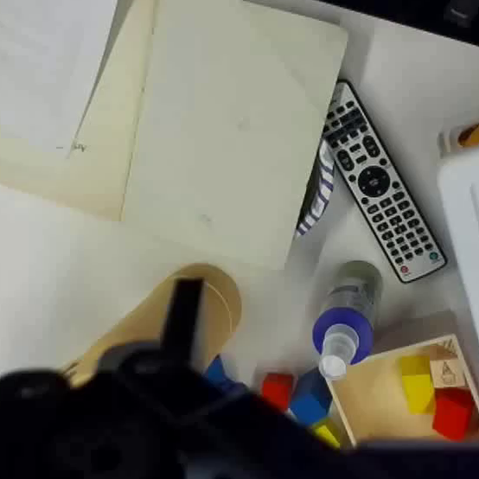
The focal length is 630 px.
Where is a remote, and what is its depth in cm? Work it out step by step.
Pixel: (367, 169)
Edges: (331, 102), (425, 274)
Size in the image = √((425 - 331)² + (274 - 102)²) = 196 px
True size ≈ 18.7 cm
Depth = focal length × true size / size in the image = 630 × 18.7 / 196 = 60.1 cm
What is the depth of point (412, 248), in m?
0.61
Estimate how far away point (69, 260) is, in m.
0.70
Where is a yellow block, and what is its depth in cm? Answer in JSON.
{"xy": [417, 380], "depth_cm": 61.6}
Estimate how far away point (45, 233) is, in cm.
69.7
